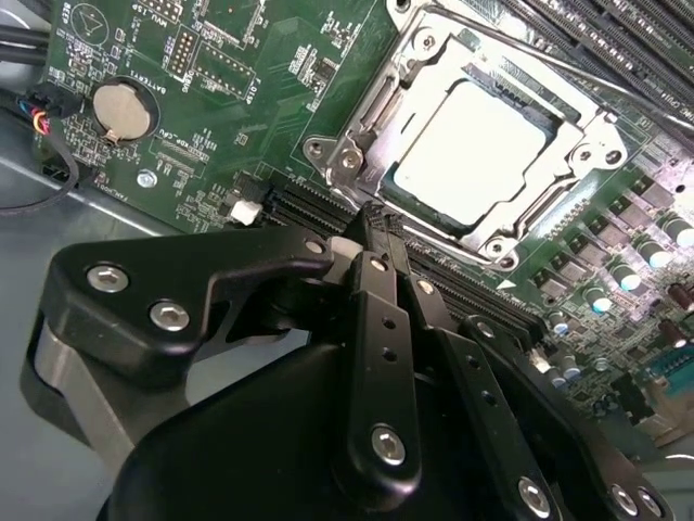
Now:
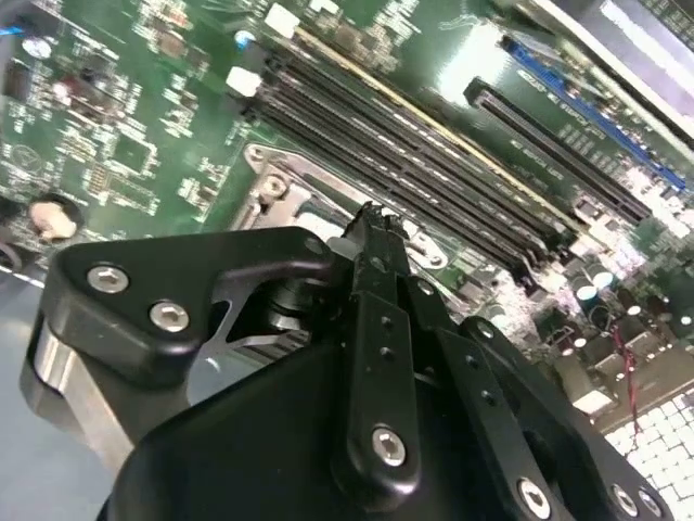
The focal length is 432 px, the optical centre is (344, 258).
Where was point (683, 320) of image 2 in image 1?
out of view
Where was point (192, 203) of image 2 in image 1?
[304, 83]
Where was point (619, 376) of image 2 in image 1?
out of view
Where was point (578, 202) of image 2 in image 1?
out of view
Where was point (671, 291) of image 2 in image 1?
out of view
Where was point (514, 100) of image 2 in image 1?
out of view
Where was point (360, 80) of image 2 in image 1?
out of view
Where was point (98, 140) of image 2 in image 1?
out of view
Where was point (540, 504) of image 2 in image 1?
on the gripper
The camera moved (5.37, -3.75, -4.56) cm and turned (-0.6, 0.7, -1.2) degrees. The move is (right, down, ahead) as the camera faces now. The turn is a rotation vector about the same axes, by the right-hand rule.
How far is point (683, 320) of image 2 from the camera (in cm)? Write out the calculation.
Match in image 1: out of view, so can't triangulate
Depth by eye: about 19.9 cm
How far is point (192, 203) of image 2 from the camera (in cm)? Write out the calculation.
Match in image 1: (304, 83)
Lens distortion: small
With the camera's turn undone = (304, 83) rotated by (0.6, -0.7, 1.2) degrees = (302, 77)
Parallax in y = 77 - 203 = -126 px
Pixels from centre = 77 - 258 = -181 px
Depth = (focal length * move down - pixels from centre * move ahead) / parallax = (432 * (-3.75) - (-181) * (-4.56)) / (-126) = (-1620 - 825.36) / (-126) = -2445.36 / (-126) = 19.4 cm
